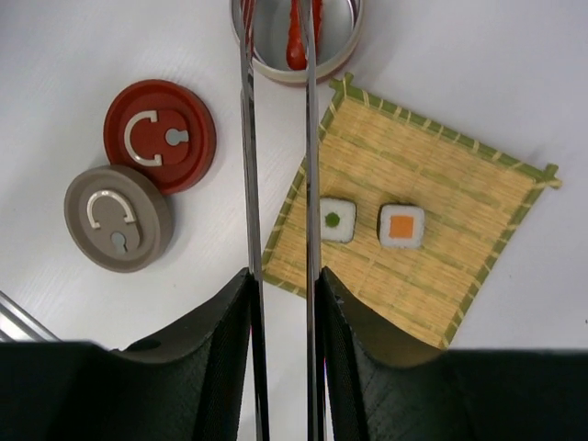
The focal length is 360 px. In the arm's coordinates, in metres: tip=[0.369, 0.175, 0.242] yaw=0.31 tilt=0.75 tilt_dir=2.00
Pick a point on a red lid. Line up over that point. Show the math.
Red lid: at (160, 133)
Spot straight below the gripper: (311, 214)
Gap right in the picture ≈ -0.154 m
Gap up in the picture ≈ 0.081 m
Picture right, in the arm's axes = (cos(yaw), sin(yaw)) = (cos(0.31), sin(0.31)) = (0.952, 0.305)
Picture up, in the arm's axes = (-sin(yaw), cos(yaw)) = (-0.305, 0.952)
Move = gap right × picture right + gap up × picture up = -0.154 × (0.952, 0.305) + 0.081 × (-0.305, 0.952) = (-0.171, 0.030) m
Target = tip + move = (0.369, 0.175) + (-0.171, 0.030) = (0.198, 0.205) m
Length of the move = √((-0.171)² + 0.030²) = 0.174 m
Lined up to begin with (within 0.02 m)? 0.174 ≥ 0.02, so no
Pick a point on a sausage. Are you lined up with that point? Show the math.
Sausage: at (295, 50)
Spot straight below the gripper: (311, 214)
Gap right in the picture ≈ -0.015 m
Gap up in the picture ≈ 0.150 m
Picture right, in the arm's axes = (cos(yaw), sin(yaw)) = (cos(0.31), sin(0.31)) = (0.952, 0.305)
Picture up, in the arm's axes = (-sin(yaw), cos(yaw)) = (-0.305, 0.952)
Move = gap right × picture right + gap up × picture up = -0.015 × (0.952, 0.305) + 0.150 × (-0.305, 0.952) = (-0.060, 0.138) m
Target = tip + move = (0.369, 0.175) + (-0.060, 0.138) = (0.309, 0.313) m
Length of the move = √((-0.060)² + 0.138²) = 0.150 m
Lined up (within 0.02 m)? 0.150 ≥ 0.02, so no
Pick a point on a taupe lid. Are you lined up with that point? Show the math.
Taupe lid: at (119, 222)
Spot straight below the gripper: (311, 214)
Gap right in the picture ≈ -0.199 m
Gap up in the picture ≈ -0.011 m
Picture right, in the arm's axes = (cos(yaw), sin(yaw)) = (cos(0.31), sin(0.31)) = (0.952, 0.305)
Picture up, in the arm's axes = (-sin(yaw), cos(yaw)) = (-0.305, 0.952)
Move = gap right × picture right + gap up × picture up = -0.199 × (0.952, 0.305) + (-0.011) × (-0.305, 0.952) = (-0.186, -0.071) m
Target = tip + move = (0.369, 0.175) + (-0.186, -0.071) = (0.183, 0.104) m
Length of the move = √((-0.186)² + (-0.071)²) = 0.199 m
Lined up (within 0.02 m)? 0.199 ≥ 0.02, so no
